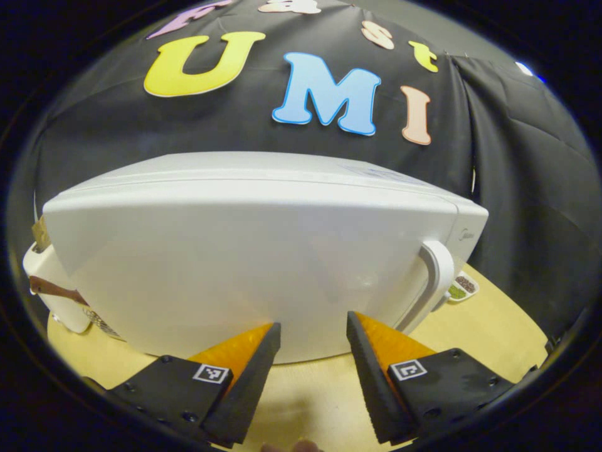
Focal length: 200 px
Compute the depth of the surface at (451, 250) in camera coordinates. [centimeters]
approximately 16.1 cm
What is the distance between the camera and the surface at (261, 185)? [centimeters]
approximately 10.0 cm
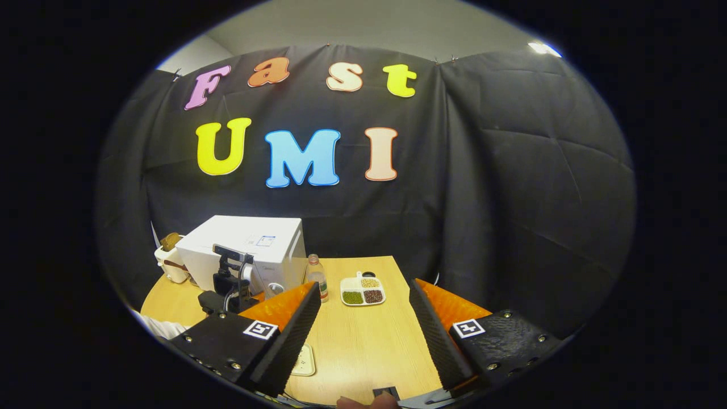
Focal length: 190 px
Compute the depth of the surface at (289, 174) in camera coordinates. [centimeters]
approximately 72.8 cm
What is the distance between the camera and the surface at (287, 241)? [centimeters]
approximately 48.0 cm
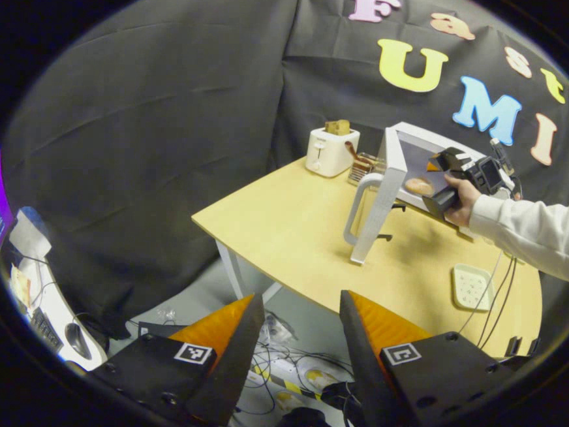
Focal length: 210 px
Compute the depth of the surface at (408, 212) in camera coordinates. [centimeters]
approximately 60.0 cm
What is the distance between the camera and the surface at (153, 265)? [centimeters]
approximately 79.7 cm
